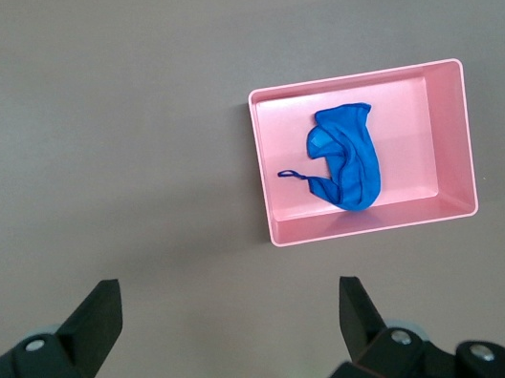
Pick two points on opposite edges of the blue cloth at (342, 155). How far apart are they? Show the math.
True size ≈ 18.0 cm
Endpoints: (320, 198), (370, 106)
Size in the image = √((370 - 320)² + (198 - 106)²) = 105 px
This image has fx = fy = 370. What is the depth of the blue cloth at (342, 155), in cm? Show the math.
Depth = focal length · true size / size in the image = 370 · 18.0 / 105 = 63.4 cm
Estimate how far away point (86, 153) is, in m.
0.65
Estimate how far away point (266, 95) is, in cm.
59.7
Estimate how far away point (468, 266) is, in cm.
67.0
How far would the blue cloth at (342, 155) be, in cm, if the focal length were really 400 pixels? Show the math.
Depth = focal length · true size / size in the image = 400 · 18.0 / 105 = 68.6 cm
